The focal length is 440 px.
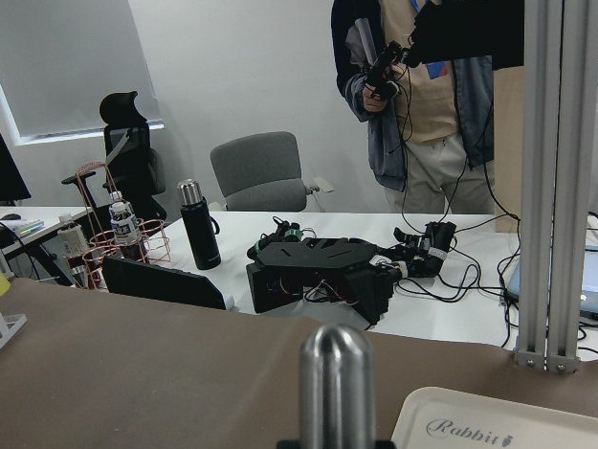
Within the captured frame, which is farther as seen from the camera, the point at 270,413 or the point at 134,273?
the point at 134,273

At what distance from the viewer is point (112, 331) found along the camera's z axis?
2.644 ft

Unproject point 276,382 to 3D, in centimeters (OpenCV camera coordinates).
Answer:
(-3.2, 21.8, 61.0)

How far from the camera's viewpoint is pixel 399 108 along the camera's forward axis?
1.525 metres

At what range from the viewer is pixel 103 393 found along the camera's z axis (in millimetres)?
650

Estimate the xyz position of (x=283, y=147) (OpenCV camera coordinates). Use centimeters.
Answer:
(-7.8, -38.9, 224.7)

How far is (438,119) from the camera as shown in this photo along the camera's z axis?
1.471 meters

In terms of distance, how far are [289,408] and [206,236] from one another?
0.701 m

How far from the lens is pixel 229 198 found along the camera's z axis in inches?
87.12

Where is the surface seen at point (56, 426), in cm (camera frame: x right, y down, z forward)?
(-33.2, 27.7, 60.4)

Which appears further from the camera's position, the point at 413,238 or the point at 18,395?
the point at 413,238

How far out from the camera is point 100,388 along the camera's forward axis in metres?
0.665

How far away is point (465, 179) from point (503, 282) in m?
0.694

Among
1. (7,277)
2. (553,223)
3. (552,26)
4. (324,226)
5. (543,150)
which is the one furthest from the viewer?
(324,226)

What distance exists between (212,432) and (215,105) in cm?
257.6

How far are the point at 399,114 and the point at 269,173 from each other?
0.886m

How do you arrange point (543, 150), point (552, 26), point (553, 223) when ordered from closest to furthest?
point (552, 26) < point (543, 150) < point (553, 223)

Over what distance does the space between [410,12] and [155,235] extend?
1.076 metres

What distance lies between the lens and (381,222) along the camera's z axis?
129.2 cm

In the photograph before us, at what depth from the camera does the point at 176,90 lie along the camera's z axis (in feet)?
9.681

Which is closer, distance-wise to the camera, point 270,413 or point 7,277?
point 270,413

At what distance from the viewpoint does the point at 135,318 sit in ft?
2.739

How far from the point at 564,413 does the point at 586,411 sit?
30 millimetres
